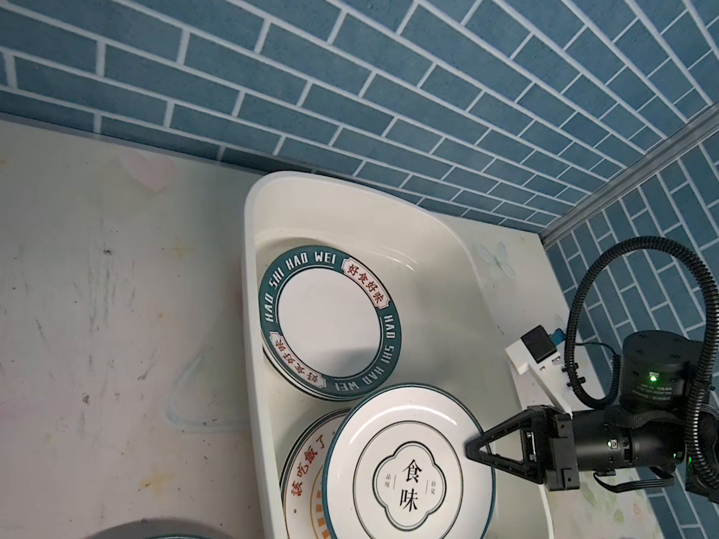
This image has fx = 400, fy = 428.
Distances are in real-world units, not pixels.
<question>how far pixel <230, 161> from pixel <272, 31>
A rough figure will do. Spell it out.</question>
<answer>One hundred seventy-eight millimetres</answer>
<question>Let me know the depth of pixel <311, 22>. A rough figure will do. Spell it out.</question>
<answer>Four hundred forty-six millimetres</answer>
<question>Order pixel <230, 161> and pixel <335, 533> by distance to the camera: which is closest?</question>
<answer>Pixel <335, 533></answer>
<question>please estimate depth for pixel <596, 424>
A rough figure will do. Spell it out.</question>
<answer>Three hundred thirty-three millimetres</answer>
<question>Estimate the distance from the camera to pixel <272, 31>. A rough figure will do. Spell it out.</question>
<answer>Four hundred forty-seven millimetres</answer>
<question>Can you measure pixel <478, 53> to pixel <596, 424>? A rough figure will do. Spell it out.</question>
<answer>Four hundred twenty-five millimetres</answer>
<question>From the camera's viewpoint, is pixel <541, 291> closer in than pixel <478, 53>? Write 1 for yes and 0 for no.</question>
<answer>0</answer>
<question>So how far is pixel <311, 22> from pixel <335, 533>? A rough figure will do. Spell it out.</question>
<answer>Four hundred fifty-eight millimetres</answer>
